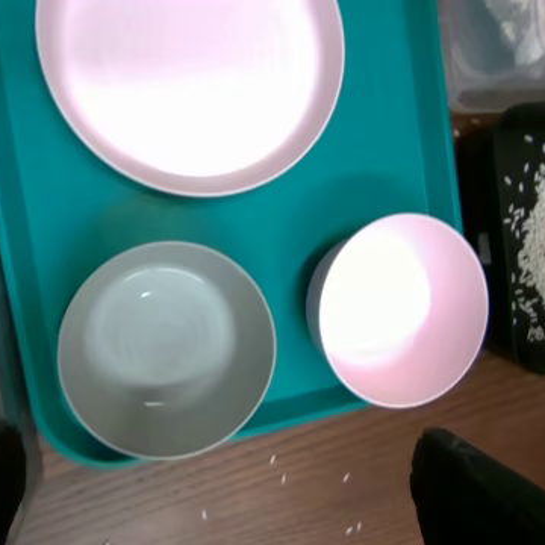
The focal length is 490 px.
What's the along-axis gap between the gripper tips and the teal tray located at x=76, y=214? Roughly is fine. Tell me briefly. Close to 0.21 meters.
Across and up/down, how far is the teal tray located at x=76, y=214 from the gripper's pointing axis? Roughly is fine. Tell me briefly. Move 0.09 meters to the left and 0.03 meters down.
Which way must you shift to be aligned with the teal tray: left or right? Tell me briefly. Left for the teal tray.
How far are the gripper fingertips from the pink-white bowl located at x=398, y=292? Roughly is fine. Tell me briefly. 0.28 meters.
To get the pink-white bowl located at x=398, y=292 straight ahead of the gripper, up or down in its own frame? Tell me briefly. Go down.
